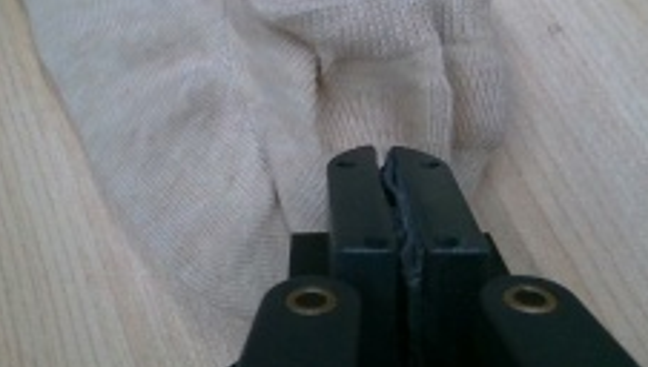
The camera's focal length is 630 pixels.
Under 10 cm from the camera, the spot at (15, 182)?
No.
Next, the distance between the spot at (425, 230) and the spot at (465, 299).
0.8 cm.
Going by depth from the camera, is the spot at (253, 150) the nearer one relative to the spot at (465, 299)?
No.
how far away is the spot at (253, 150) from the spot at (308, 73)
1.7 cm.
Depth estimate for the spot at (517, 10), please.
12.8 cm.
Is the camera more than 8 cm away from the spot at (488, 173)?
Yes.
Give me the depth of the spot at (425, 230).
6.9 cm.
